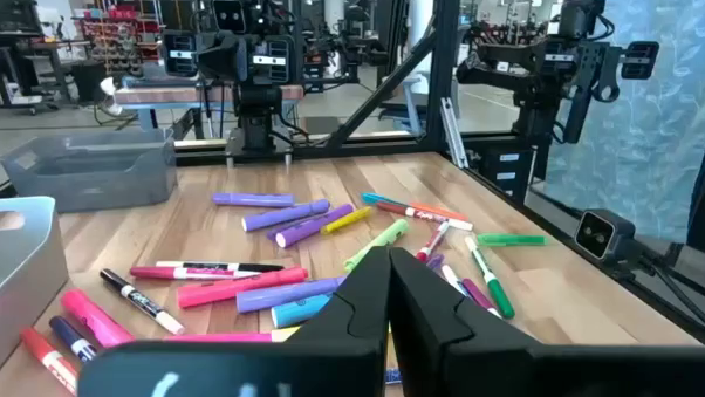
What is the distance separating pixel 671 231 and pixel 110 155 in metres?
2.546

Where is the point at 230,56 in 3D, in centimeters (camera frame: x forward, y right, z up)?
(50.6, -16.3, 18.8)

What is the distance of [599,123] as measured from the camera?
90.89 inches

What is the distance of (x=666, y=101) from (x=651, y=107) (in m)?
0.086

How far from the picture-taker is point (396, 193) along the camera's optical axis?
1.960 ft

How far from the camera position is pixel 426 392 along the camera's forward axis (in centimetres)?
7.0

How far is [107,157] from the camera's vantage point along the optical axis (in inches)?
25.21

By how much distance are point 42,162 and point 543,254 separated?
2.409 feet

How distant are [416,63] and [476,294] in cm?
51.1

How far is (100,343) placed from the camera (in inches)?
12.22

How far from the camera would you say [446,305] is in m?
0.071

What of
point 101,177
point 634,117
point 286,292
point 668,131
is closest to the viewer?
point 286,292

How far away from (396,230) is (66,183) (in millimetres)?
444

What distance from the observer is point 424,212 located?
1.703 ft

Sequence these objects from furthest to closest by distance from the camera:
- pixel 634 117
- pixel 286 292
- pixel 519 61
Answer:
pixel 634 117, pixel 519 61, pixel 286 292

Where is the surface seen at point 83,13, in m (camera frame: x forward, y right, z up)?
(3.859, -2.718, 1.871)

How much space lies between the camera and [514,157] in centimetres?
84.3

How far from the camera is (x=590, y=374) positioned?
0.035 m

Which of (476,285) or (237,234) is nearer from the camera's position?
(476,285)

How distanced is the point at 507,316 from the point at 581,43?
2.028ft

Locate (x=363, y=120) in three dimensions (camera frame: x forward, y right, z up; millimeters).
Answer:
(747, 22, 154)

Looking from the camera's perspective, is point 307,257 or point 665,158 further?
point 665,158

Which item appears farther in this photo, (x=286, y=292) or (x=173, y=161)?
(x=173, y=161)
